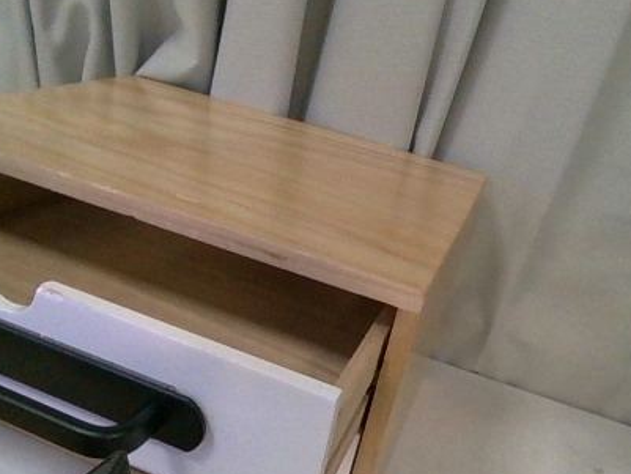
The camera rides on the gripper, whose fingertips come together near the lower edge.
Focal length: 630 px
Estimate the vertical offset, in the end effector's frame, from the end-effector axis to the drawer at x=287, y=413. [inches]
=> In gripper coordinates, the vertical correction needed to align with the drawer at x=287, y=413 is 3.3 inches down.
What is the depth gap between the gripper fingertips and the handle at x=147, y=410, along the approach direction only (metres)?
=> 0.130 metres more.
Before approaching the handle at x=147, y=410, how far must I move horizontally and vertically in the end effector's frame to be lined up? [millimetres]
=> To center the handle at x=147, y=410 on the tool axis, the gripper moves 83 millimetres left and 89 millimetres down.
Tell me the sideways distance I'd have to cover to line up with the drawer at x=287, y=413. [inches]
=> 1.0 inches left, approximately.
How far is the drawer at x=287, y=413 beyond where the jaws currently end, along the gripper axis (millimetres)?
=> 121 millimetres in the pointing direction.
